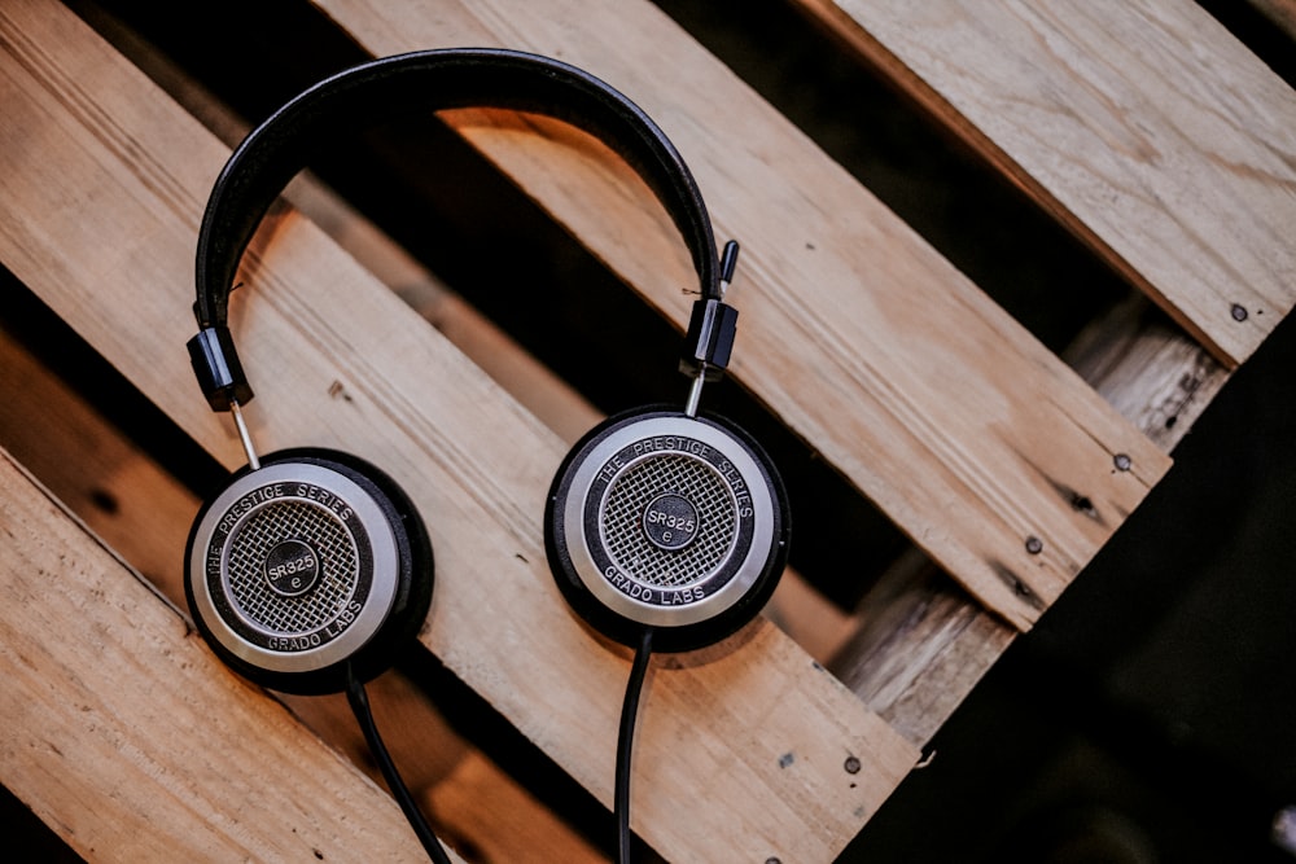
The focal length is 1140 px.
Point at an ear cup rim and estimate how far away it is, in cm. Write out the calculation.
Position in the image: (405, 580)
Opposite edges: (272, 687), (397, 485)
Apparent size = sqrt((397 - 272)**2 + (687 - 485)**2) = 238 px
Actual size ~ 7.1 cm
Distance = focal length * actual size / apparent size = 1140 * 7.1 / 238 = 34.0 cm
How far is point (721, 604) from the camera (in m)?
0.329
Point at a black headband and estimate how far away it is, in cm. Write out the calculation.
Position in the image: (388, 102)
Opposite edges: (205, 219), (636, 106)
Apparent size = sqrt((636 - 205)**2 + (219 - 106)**2) = 446 px
Actual size ~ 13.4 cm
Distance = focal length * actual size / apparent size = 1140 * 13.4 / 446 = 34.3 cm
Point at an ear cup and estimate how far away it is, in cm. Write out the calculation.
Position in the image: (309, 571)
Opposite edges: (189, 605), (425, 538)
Apparent size = sqrt((425 - 189)**2 + (605 - 538)**2) = 245 px
Actual size ~ 7.1 cm
Distance = focal length * actual size / apparent size = 1140 * 7.1 / 245 = 33.0 cm
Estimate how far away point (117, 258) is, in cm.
36.9
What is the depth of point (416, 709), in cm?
42.4
